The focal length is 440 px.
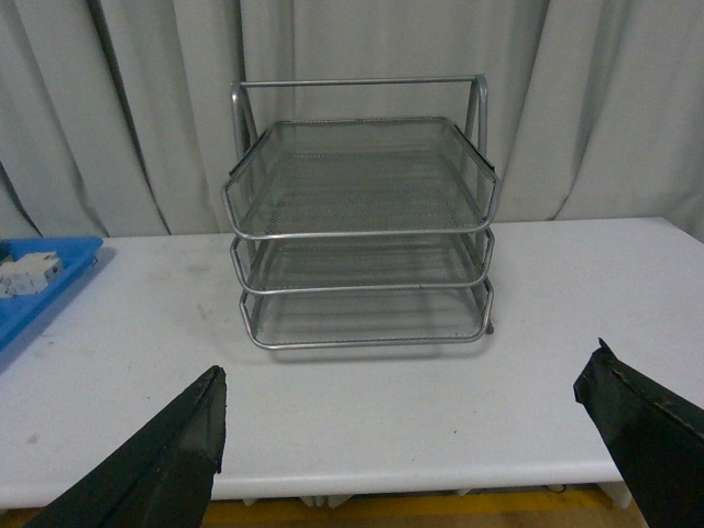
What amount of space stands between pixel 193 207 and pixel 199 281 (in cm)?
16.0

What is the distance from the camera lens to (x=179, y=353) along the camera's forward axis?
1.635ft

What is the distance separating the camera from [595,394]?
0.10 meters

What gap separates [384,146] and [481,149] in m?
0.20

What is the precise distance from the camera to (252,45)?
58.4 cm

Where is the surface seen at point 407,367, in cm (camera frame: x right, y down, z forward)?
(5.9, 10.6, 47.0)

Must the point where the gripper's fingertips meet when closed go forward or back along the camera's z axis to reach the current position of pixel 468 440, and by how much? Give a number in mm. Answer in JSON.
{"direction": "forward", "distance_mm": 289}

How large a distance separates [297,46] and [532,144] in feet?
1.25

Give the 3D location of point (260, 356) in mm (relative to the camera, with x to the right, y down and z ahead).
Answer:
(-103, 98, 489)

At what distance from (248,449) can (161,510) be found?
0.34 metres

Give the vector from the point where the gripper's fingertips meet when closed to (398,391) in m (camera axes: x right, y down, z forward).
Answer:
(0.039, 0.100, 0.340)

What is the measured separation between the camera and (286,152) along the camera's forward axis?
2.208ft

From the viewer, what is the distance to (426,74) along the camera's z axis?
0.62m

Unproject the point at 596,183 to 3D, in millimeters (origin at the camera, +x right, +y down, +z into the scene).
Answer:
(392, -138, 698)

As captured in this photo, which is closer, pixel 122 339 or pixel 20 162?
pixel 122 339

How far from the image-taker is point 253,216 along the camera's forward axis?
46.4 centimetres

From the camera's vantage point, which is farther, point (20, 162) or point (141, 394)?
point (20, 162)

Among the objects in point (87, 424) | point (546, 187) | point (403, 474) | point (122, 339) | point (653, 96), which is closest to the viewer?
point (403, 474)

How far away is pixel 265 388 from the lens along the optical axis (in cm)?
44.9

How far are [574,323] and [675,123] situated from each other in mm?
372

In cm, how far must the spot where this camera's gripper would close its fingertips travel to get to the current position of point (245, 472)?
32.2

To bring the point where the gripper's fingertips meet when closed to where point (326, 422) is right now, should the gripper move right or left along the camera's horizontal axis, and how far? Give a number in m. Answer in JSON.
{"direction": "left", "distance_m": 0.032}

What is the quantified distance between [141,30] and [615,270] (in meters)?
0.73

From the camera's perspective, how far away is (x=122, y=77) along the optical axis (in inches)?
23.50

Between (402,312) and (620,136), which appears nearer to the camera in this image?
(402,312)

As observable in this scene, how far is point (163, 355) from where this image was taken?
19.52 inches

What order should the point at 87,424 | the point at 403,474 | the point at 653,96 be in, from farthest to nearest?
the point at 653,96, the point at 87,424, the point at 403,474
